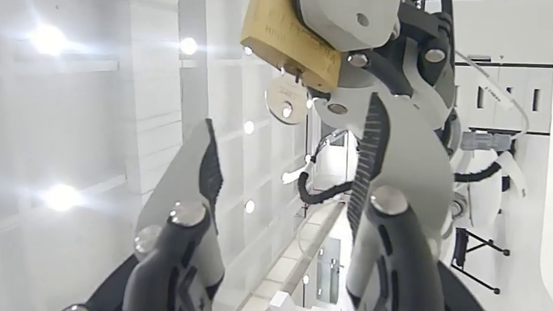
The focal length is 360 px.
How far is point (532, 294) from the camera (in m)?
2.446
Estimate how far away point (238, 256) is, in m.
5.292
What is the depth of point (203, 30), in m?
4.317
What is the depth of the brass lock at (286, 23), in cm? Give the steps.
Physical span: about 4.4 cm
Opposite edges: (249, 0), (340, 58)
Apparent span = sqrt((340 - 249)^2 + (58 - 0)^2) = 108 px
Distance from the camera = focal length * physical span / apparent span = 360 * 4.4 / 108 = 14.7 cm
